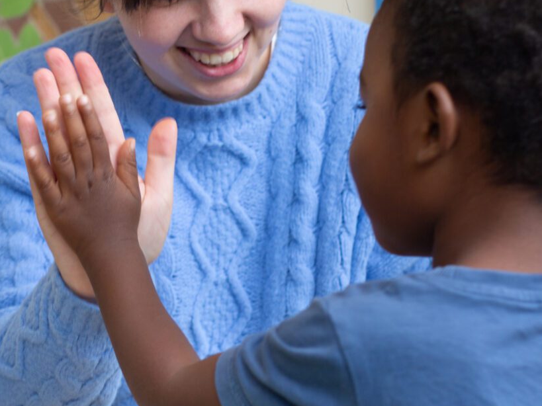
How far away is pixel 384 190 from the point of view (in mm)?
761

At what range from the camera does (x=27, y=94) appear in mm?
1070

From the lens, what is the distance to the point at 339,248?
3.51ft

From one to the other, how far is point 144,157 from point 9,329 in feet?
0.84

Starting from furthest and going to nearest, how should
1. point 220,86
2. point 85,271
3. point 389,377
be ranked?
point 220,86 → point 85,271 → point 389,377

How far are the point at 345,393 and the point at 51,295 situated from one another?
0.28 metres

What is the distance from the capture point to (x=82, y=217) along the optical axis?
75 centimetres

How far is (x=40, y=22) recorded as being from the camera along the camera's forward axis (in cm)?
213

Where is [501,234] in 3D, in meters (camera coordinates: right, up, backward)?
(0.15, -0.02, -0.72)

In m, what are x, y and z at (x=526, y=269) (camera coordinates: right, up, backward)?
(0.17, -0.04, -0.71)

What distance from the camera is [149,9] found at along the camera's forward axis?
95cm

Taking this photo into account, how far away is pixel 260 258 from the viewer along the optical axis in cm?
108

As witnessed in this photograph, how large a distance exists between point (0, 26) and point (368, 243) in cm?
132

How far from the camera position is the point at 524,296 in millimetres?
673

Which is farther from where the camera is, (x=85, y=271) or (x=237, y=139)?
(x=237, y=139)

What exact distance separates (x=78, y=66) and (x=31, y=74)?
0.33 metres

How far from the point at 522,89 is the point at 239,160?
45 cm

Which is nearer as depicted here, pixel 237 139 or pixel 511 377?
pixel 511 377

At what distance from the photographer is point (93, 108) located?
761 millimetres

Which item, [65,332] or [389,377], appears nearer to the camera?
[389,377]

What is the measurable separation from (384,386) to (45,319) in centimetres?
31

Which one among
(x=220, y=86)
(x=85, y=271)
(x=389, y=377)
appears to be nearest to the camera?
(x=389, y=377)

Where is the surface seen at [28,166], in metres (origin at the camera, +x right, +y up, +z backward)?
(-0.18, 0.03, -0.76)
